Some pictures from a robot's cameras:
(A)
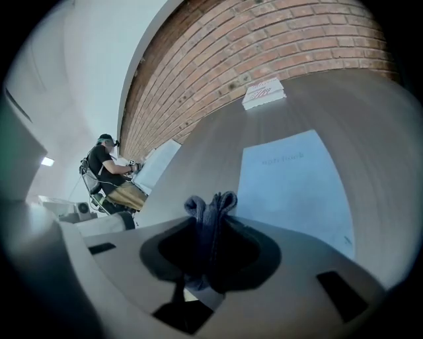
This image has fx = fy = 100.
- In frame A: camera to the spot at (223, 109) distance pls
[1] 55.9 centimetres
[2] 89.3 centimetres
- 1
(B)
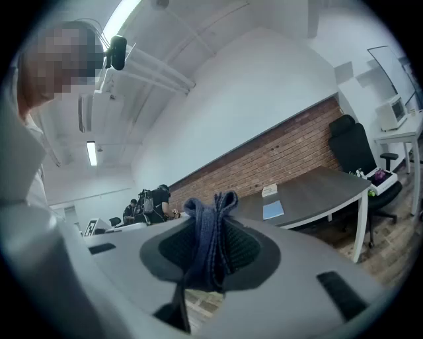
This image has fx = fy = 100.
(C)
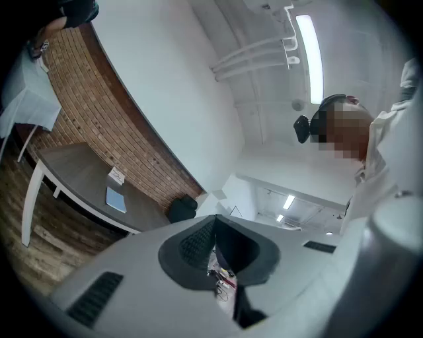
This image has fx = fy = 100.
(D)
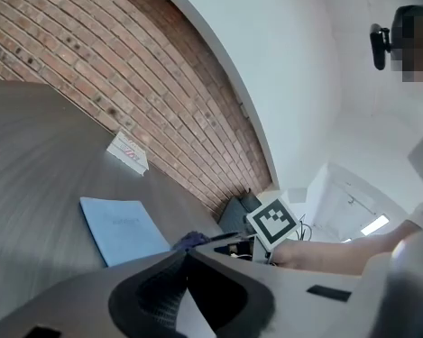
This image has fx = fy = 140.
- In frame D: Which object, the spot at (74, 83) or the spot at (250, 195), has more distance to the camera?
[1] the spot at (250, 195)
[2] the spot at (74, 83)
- 1
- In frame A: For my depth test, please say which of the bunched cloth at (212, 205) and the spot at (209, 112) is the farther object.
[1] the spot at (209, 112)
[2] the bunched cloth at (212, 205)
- 1
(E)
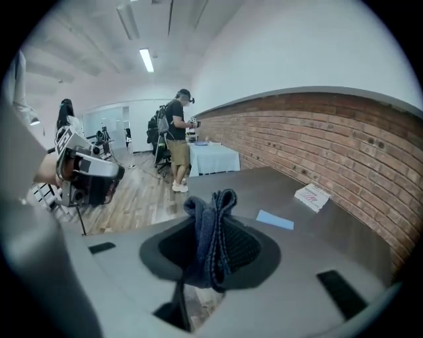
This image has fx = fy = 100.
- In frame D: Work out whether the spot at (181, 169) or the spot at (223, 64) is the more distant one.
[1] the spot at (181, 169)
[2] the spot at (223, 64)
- 1
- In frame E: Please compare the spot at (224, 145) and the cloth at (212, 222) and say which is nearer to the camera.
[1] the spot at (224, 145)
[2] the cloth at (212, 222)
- 2
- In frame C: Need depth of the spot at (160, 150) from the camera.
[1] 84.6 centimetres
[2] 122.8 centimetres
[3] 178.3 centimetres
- 2
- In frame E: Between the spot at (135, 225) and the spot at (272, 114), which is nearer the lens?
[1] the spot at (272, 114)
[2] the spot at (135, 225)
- 1
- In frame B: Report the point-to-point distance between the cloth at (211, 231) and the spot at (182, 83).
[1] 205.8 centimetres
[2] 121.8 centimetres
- 1
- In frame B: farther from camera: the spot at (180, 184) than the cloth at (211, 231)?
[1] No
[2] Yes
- 2
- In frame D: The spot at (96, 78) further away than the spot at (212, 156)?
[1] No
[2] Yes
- 1
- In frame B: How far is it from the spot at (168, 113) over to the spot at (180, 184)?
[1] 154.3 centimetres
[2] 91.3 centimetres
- 1
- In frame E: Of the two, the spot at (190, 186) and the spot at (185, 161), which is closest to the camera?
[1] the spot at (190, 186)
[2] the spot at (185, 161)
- 1
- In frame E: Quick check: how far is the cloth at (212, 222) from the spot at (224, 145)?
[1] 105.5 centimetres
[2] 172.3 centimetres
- 2
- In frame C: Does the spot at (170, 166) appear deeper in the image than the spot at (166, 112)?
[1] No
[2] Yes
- 2
